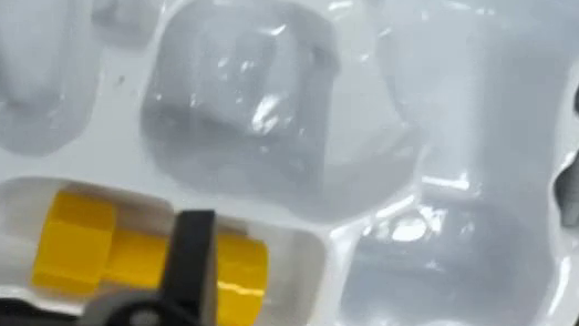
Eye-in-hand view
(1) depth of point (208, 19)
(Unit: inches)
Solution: It's roughly 9.9 in from the lens.
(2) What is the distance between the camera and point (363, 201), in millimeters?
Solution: Depth: 266 mm.
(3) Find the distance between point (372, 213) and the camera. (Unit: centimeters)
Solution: Its depth is about 26.4 cm.
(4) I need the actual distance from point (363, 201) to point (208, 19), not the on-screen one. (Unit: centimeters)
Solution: They're about 7.7 cm apart.
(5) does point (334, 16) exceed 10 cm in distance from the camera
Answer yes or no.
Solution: Yes.
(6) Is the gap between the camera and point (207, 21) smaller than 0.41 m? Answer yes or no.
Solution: Yes.
